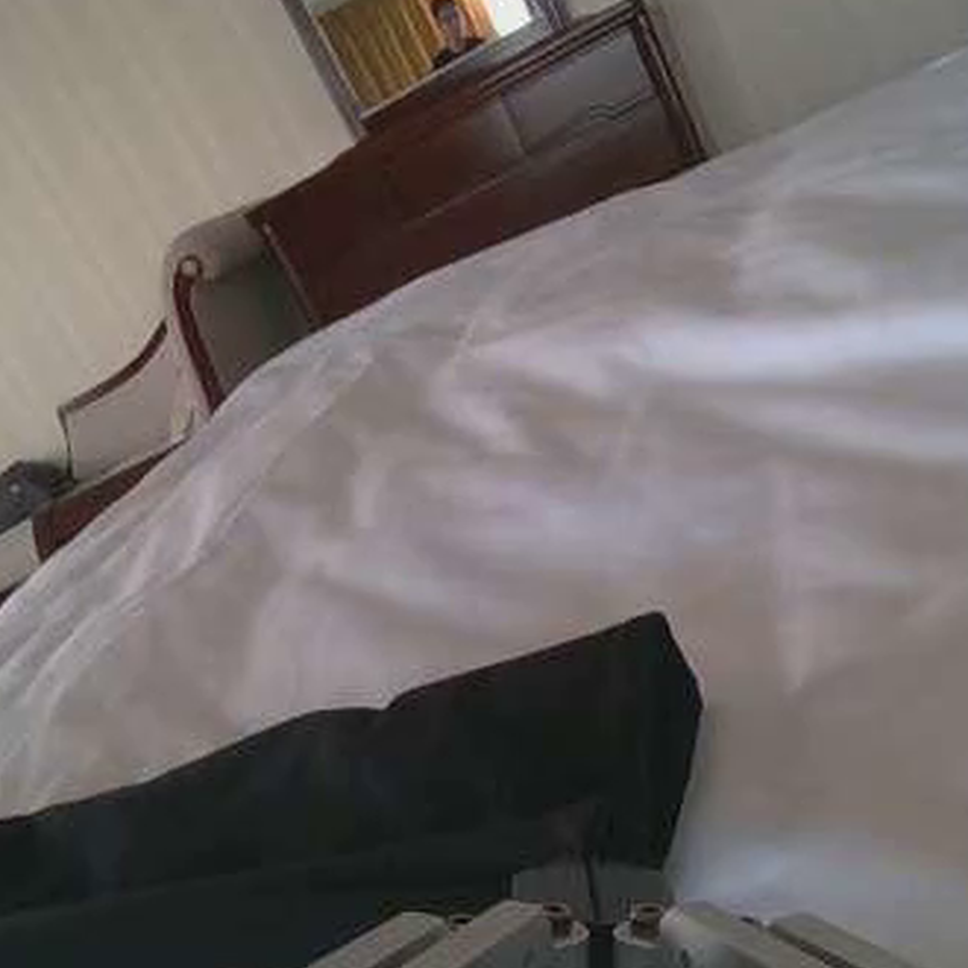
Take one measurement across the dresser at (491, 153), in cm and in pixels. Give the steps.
Physical span ≈ 115.0 cm
Edge pixels: (271, 248), (673, 76)
Span in the image = sqrt((673 - 271)^2 + (248 - 76)^2) = 437 px
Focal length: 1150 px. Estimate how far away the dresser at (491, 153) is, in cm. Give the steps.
Distance from the camera = focal length * physical span / span in the image = 1150 * 115.0 / 437 = 302.6 cm
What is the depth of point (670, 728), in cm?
30.2
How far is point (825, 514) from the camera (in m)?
0.40
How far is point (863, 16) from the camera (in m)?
3.02
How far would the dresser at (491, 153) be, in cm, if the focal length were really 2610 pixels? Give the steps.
Distance from the camera = focal length * physical span / span in the image = 2610 * 115.0 / 437 = 686.8 cm
